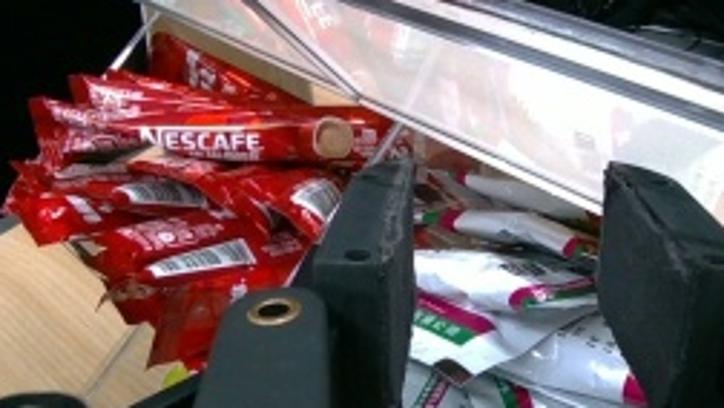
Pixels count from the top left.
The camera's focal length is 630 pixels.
depth reading for the spot at (x=21, y=239): 540 mm
depth reading for the spot at (x=282, y=251): 202 mm
depth reading for the spot at (x=581, y=349): 155 mm
depth reading for the spot at (x=593, y=10): 1683 mm
